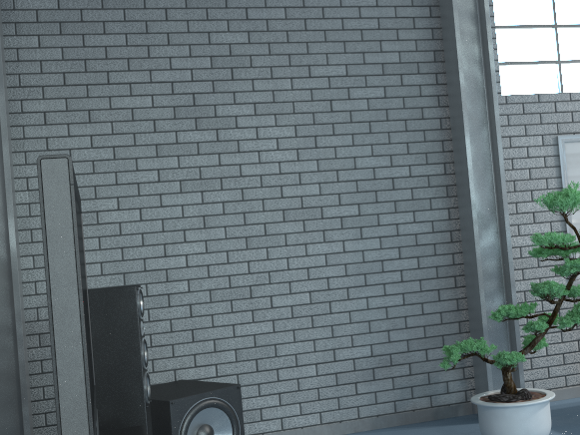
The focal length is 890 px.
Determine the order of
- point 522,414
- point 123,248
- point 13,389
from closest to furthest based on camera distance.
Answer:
point 522,414 → point 13,389 → point 123,248

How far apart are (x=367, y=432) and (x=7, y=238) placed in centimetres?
233

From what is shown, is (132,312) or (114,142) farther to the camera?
(114,142)

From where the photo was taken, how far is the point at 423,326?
546 cm

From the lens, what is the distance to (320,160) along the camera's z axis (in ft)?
17.6

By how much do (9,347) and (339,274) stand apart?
189 cm

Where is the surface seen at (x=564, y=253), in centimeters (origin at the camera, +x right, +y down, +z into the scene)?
(140, 19, 444)

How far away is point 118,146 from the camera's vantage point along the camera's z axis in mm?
5123

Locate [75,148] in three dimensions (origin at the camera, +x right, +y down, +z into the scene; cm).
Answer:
(-120, -39, 507)

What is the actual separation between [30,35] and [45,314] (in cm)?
155

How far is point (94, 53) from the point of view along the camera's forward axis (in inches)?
202

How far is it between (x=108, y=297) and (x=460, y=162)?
7.90ft

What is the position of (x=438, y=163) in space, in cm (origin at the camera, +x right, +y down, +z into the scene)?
(94, -34, 553)

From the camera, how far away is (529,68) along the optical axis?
591 centimetres

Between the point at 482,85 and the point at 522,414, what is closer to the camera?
the point at 522,414

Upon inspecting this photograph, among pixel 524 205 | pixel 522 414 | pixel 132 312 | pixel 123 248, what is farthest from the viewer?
pixel 524 205

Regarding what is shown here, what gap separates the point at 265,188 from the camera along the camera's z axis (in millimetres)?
5288

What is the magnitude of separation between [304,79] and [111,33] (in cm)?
115

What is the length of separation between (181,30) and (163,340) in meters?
1.80

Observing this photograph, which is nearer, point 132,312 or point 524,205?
point 132,312

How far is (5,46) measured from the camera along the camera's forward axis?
198 inches

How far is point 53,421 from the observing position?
4.98 meters

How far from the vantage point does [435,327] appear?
5.48m
